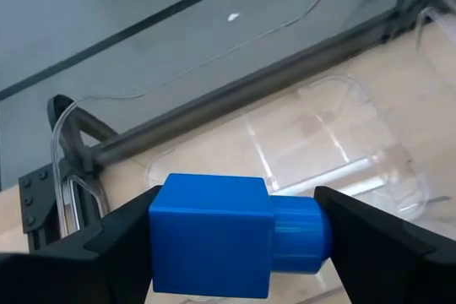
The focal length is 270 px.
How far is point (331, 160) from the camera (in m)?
0.238
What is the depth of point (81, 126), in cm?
28.7
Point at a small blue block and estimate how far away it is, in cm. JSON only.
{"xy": [211, 218], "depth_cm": 7.7}
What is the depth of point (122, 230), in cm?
6.9
